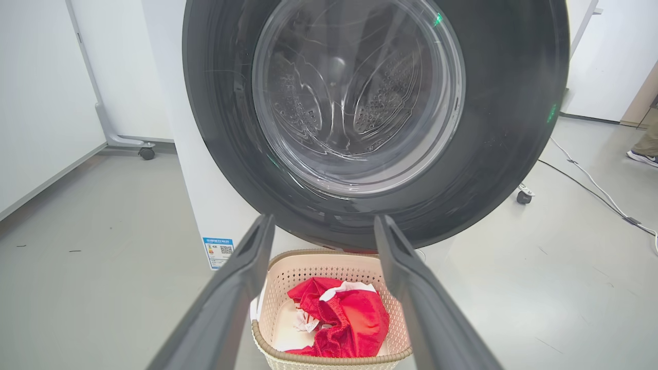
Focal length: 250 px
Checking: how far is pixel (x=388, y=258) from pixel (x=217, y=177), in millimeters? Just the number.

447

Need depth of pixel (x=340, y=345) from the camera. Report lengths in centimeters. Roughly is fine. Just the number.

44

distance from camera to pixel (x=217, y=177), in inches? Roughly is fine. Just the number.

18

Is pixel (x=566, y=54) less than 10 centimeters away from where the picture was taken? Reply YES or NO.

NO

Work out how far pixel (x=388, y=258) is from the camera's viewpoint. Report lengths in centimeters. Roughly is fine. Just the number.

8

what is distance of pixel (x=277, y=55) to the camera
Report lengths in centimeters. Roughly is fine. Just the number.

37

